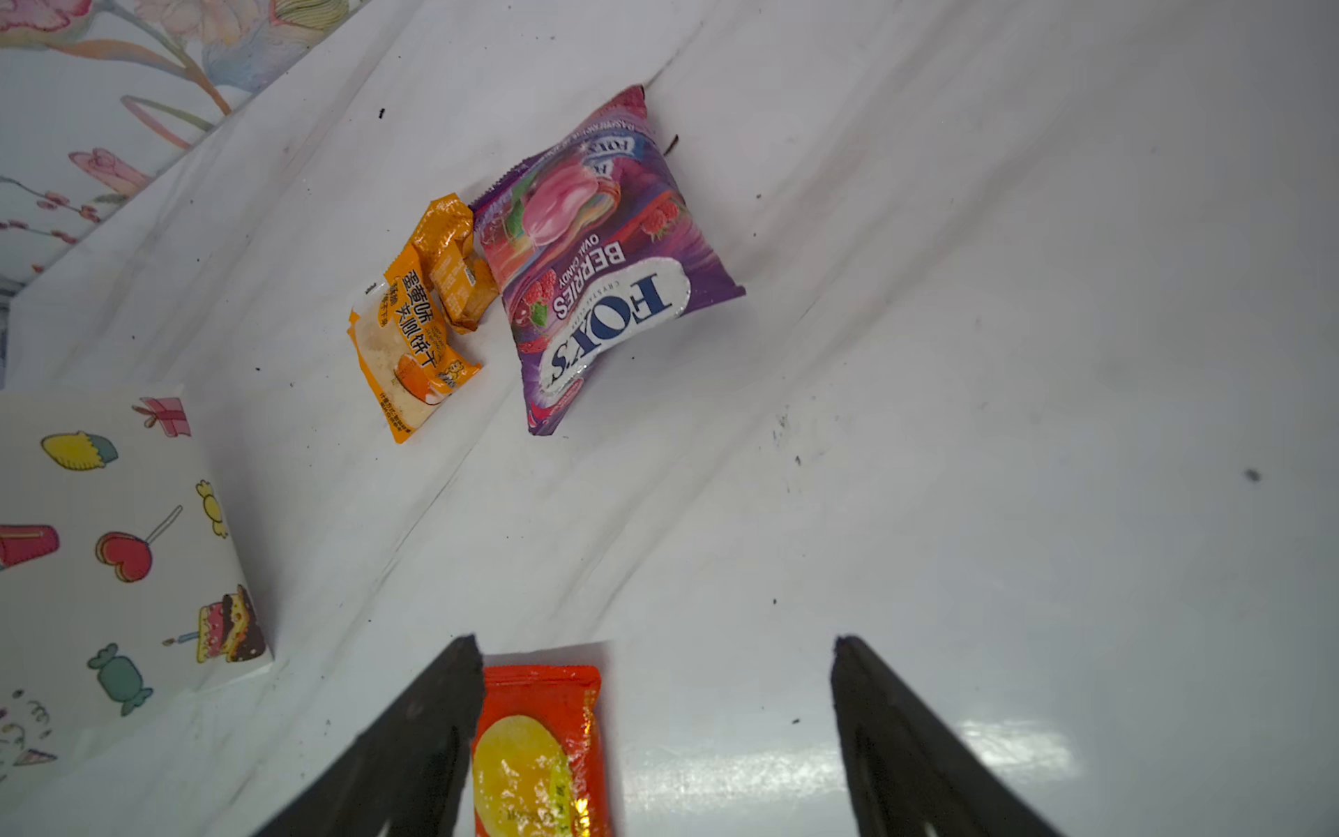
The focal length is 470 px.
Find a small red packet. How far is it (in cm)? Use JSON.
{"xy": [541, 794], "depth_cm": 23.2}
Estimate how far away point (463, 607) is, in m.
0.286
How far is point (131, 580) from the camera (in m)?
0.267
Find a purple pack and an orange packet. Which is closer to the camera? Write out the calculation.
Purple pack: pixel (593, 245), depth ≈ 23.3 cm
Orange packet: pixel (415, 370), depth ≈ 29.6 cm
Depths: 23.3 < 29.6
Closer: purple pack
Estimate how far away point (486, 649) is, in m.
0.276
